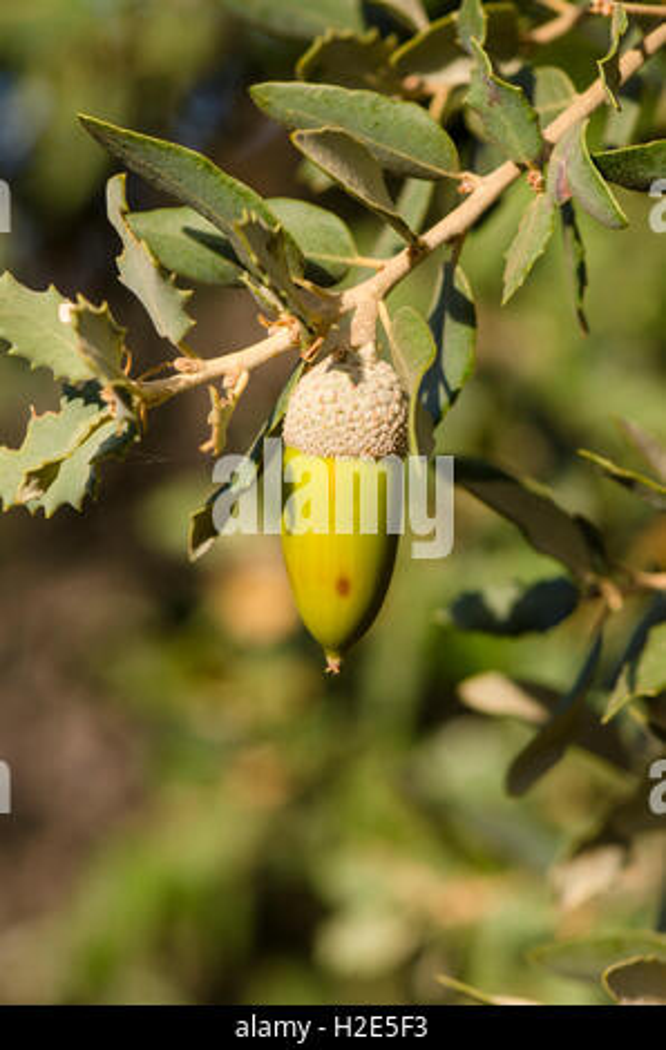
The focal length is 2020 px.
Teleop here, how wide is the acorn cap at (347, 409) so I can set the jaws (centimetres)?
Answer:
I'd estimate 1.4 centimeters.
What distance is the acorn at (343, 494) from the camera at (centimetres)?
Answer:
I'd estimate 23.6 centimeters.
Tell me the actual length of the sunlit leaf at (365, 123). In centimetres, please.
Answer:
That's around 2.5 centimeters.
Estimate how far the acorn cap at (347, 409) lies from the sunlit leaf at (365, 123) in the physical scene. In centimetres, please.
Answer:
Approximately 3.7 centimeters.
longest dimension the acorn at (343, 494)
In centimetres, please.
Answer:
Probably 3.7 centimeters.
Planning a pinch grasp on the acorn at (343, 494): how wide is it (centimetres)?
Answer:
It's about 1.3 centimeters across.
